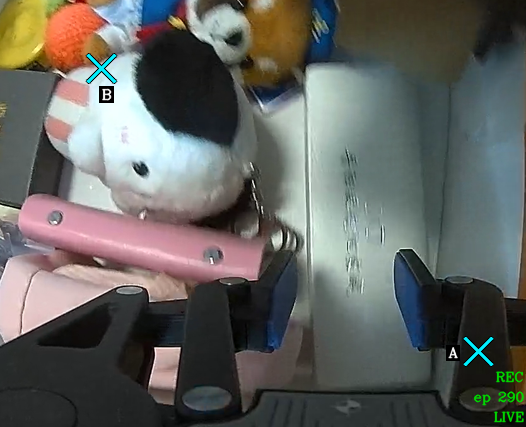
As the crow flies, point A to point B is 207mm.
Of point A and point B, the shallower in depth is point A.
